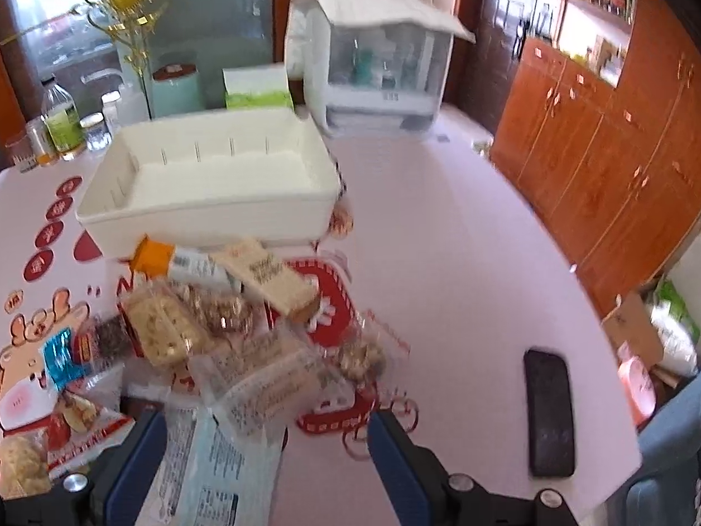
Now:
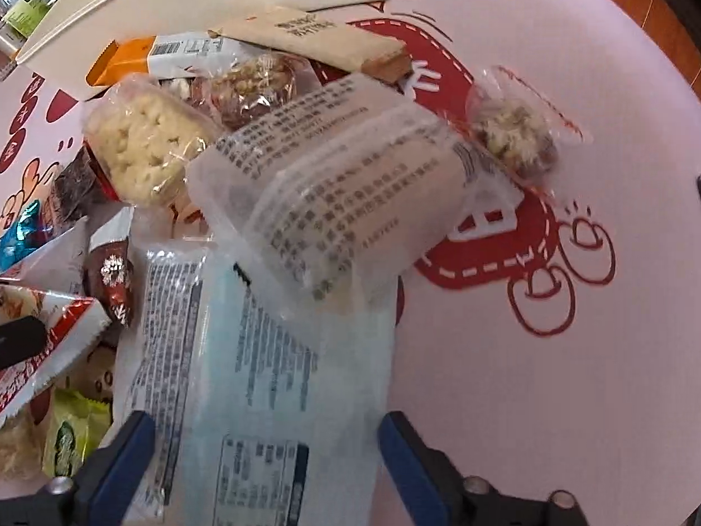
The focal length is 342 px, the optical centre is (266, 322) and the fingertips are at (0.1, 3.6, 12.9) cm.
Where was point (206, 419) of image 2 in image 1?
[194, 478]
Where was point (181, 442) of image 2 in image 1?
[182, 487]
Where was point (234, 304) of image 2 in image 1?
[211, 431]
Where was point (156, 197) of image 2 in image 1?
[167, 366]
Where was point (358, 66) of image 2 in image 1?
[286, 313]
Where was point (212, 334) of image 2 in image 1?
[199, 442]
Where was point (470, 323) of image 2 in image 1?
[319, 451]
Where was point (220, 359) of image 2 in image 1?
[202, 454]
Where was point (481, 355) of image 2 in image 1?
[324, 466]
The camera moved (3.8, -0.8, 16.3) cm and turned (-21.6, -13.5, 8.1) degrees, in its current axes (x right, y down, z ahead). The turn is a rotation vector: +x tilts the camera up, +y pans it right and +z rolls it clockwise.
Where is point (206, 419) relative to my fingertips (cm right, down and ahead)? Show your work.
In image 1: (194, 478)
Lens distortion: too large to triangulate
Depth ~ 11.4 cm
Right of the camera ~ -2.1 cm
Down from the camera ~ 3.4 cm
From the fingertips = (right, down, depth) - fingertips = (-2.1, 3.4, 11.4) - (0.1, 3.6, 12.9) = (-2.2, -0.2, -1.5) cm
Would the fingertips close on that exact spot? maybe
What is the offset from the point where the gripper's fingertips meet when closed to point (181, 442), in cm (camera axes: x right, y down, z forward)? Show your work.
In image 1: (182, 487)
Lens distortion: too large to triangulate
Depth ~ 11.3 cm
Right of the camera ~ -3.0 cm
Down from the camera ~ 4.2 cm
From the fingertips = (right, down, depth) - fingertips = (-3.0, 4.2, 11.3) - (0.1, 3.6, 12.9) = (-3.1, 0.6, -1.6) cm
Would the fingertips close on that exact spot? maybe
